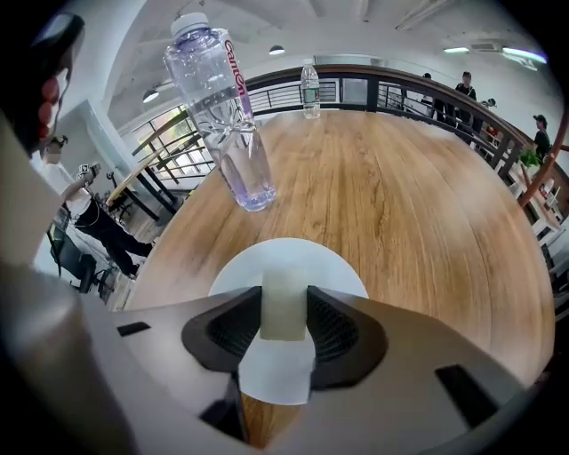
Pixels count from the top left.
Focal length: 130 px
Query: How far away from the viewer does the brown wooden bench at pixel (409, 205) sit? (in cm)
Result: Estimated at 15.7 centimeters.
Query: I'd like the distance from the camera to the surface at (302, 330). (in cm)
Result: The depth is 8.6 centimeters.
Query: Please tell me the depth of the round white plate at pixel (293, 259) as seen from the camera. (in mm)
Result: Looks like 144 millimeters.
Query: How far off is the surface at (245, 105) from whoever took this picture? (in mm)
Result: Estimated at 107 millimeters.
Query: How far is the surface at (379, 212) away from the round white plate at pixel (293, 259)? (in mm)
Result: ~132 millimeters
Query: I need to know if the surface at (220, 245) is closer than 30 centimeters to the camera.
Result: yep
